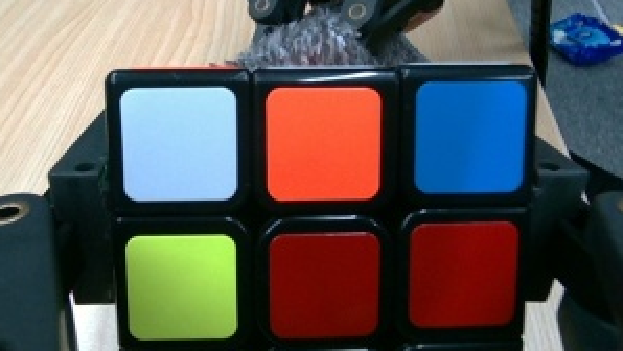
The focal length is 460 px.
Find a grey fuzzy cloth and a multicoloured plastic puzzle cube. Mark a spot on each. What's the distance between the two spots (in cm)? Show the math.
Grey fuzzy cloth: at (316, 40), depth ≈ 12.6 cm
Multicoloured plastic puzzle cube: at (318, 189), depth ≈ 7.0 cm
Gap in the image plane ≈ 3.5 cm
Depth gap = 12.6 - 7.0 = 5.6 cm
Straight-line distance = √(gap in the image plane² + depth gap²) = √(3.5² + 5.6²) = 6.6 cm
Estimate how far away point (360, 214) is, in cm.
7.1
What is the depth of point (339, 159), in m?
0.070
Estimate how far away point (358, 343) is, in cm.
7.4
